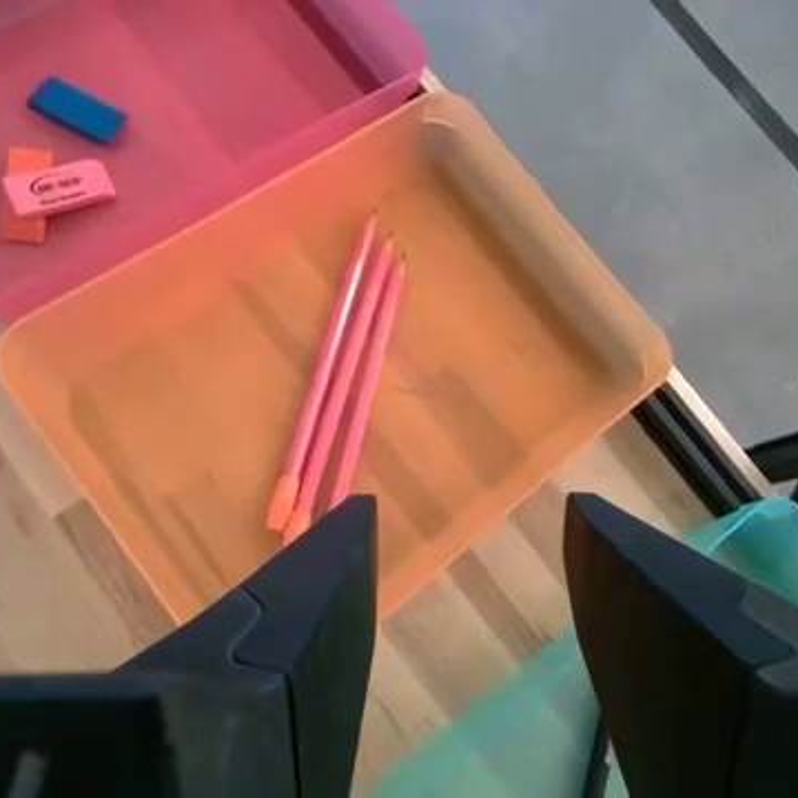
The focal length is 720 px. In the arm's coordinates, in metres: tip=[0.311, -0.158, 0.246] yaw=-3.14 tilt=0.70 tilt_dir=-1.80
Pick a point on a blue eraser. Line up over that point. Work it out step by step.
Blue eraser: at (80, 105)
Going straight down, the gripper lands at: (334, 603)
Gap right in the picture ≈ -0.150 m
Gap up in the picture ≈ 0.255 m
Picture right, in the arm's axes = (cos(yaw), sin(yaw)) = (cos(-3.14), sin(-3.14)) = (-1.000, -0.002)
Picture up, in the arm's axes = (-sin(yaw), cos(yaw)) = (0.002, -1.000)
Move = gap right × picture right + gap up × picture up = -0.150 × (-1.000, -0.002) + 0.255 × (0.002, -1.000) = (0.151, -0.255) m
Goal = tip + move = (0.311, -0.158) + (0.151, -0.255) = (0.462, -0.413) m
Distance to move = √(0.151² + (-0.255)²) = 0.296 m
Lined up before the move (within 0.02 m)? 0.296 ≥ 0.02, so no
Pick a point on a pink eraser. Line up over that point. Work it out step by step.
Pink eraser: at (54, 189)
Going straight down, the gripper lands at: (334, 603)
Gap right in the picture ≈ -0.153 m
Gap up in the picture ≈ 0.199 m
Picture right, in the arm's axes = (cos(yaw), sin(yaw)) = (cos(-3.14), sin(-3.14)) = (-1.000, -0.002)
Picture up, in the arm's axes = (-sin(yaw), cos(yaw)) = (0.002, -1.000)
Move = gap right × picture right + gap up × picture up = -0.153 × (-1.000, -0.002) + 0.199 × (0.002, -1.000) = (0.153, -0.199) m
Goal = tip + move = (0.311, -0.158) + (0.153, -0.199) = (0.464, -0.357) m
Distance to move = √(0.153² + (-0.199)²) = 0.251 m
Lined up before the move (within 0.02 m)? 0.251 ≥ 0.02, so no
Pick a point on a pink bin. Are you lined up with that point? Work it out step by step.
Pink bin: at (244, 45)
Going straight down, the gripper lands at: (334, 603)
Gap right in the picture ≈ -0.068 m
Gap up in the picture ≈ 0.321 m
Picture right, in the arm's axes = (cos(yaw), sin(yaw)) = (cos(-3.14), sin(-3.14)) = (-1.000, -0.002)
Picture up, in the arm's axes = (-sin(yaw), cos(yaw)) = (0.002, -1.000)
Move = gap right × picture right + gap up × picture up = -0.068 × (-1.000, -0.002) + 0.321 × (0.002, -1.000) = (0.069, -0.321) m
Goal = tip + move = (0.311, -0.158) + (0.069, -0.321) = (0.380, -0.479) m
Distance to move = √(0.069² + (-0.321)²) = 0.328 m
Lined up (within 0.02 m)? 0.328 ≥ 0.02, so no
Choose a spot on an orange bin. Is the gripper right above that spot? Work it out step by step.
Orange bin: at (533, 264)
Going straight down, the gripper lands at: (334, 603)
Gap right in the picture ≈ 0.101 m
Gap up in the picture ≈ 0.183 m
Picture right, in the arm's axes = (cos(yaw), sin(yaw)) = (cos(-3.14), sin(-3.14)) = (-1.000, -0.002)
Picture up, in the arm's axes = (-sin(yaw), cos(yaw)) = (0.002, -1.000)
Move = gap right × picture right + gap up × picture up = 0.101 × (-1.000, -0.002) + 0.183 × (0.002, -1.000) = (-0.101, -0.183) m
Goal = tip + move = (0.311, -0.158) + (-0.101, -0.183) = (0.210, -0.341) m
Distance to move = √((-0.101)² + (-0.183)²) = 0.209 m
Lined up (within 0.02 m)? 0.209 ≥ 0.02, so no
